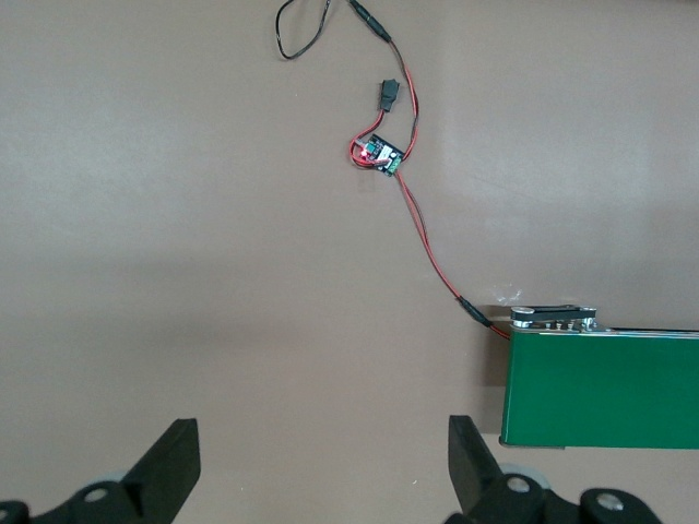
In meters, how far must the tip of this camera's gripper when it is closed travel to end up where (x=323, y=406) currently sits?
0.455

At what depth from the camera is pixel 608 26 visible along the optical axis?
21.25 inches

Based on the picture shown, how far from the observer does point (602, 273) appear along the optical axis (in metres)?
0.584

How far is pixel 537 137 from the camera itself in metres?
0.556

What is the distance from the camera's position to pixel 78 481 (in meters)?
0.600

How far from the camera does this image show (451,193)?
1.847 feet

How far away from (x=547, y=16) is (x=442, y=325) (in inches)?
16.67

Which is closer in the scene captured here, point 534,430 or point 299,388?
point 534,430

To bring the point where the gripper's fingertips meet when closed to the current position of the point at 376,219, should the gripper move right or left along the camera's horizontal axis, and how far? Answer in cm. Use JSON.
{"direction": "right", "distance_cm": 4.1}

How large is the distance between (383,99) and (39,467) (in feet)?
2.284

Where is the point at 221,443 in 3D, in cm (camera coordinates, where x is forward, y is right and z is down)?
(60.0, -18.8, 25.3)

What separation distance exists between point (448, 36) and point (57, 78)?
498 millimetres

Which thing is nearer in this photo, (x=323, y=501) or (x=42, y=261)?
(x=42, y=261)

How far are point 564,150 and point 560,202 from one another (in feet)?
0.227

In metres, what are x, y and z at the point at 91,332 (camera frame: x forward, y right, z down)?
(0.573, -0.358, 0.090)

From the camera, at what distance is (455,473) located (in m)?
0.138

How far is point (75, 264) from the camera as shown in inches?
22.07

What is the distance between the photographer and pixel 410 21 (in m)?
0.532

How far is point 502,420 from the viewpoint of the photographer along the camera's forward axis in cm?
54.9

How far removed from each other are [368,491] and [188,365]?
0.319 meters

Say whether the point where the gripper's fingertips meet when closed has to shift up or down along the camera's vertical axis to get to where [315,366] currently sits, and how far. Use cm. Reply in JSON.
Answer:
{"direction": "down", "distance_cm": 7.6}

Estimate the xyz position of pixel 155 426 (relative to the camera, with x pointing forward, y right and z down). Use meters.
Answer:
(0.593, -0.279, 0.225)

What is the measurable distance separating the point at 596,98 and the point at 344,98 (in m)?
0.331

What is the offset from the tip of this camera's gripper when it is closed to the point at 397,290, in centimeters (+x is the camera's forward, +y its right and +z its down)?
(41.4, 7.0, -2.9)

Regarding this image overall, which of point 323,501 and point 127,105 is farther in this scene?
point 323,501
